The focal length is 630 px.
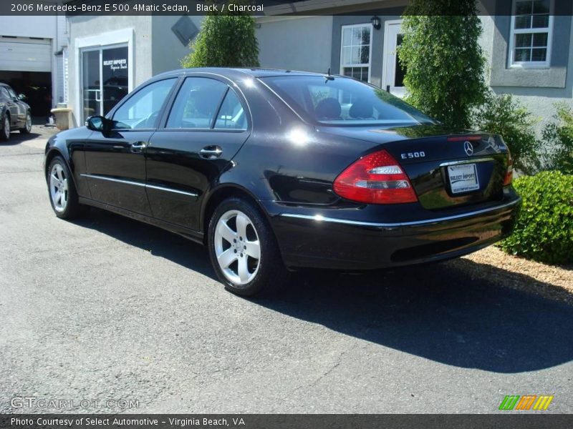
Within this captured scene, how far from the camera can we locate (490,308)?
4.50 meters

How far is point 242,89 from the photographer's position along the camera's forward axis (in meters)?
4.81

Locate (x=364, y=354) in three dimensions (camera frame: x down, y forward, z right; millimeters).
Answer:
(833, 3736, 462)

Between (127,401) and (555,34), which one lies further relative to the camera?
(555,34)

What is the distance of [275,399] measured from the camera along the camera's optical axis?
3186mm

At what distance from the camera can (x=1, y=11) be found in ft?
85.8

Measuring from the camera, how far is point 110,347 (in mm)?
3758

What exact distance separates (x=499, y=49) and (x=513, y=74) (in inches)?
18.0

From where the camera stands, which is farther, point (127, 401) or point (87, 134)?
point (87, 134)

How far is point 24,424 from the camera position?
2.92 metres

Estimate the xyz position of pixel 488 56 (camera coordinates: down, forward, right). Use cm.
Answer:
(-245, 975, 313)

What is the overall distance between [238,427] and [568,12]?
26.8 ft

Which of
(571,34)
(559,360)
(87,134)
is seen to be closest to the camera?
(559,360)

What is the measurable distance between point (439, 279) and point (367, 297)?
772mm

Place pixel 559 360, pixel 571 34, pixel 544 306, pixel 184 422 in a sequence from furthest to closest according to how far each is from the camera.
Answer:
pixel 571 34
pixel 544 306
pixel 559 360
pixel 184 422

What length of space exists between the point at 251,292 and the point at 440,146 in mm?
1668

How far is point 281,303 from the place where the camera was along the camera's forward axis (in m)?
4.56

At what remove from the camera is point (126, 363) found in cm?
355

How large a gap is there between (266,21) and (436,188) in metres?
10.8

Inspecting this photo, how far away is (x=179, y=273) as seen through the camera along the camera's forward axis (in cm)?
522

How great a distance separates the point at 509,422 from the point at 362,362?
88cm

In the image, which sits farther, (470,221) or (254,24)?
(254,24)

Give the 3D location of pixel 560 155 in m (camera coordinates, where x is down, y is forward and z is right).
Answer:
(-0.72, 7.61, 3.32)
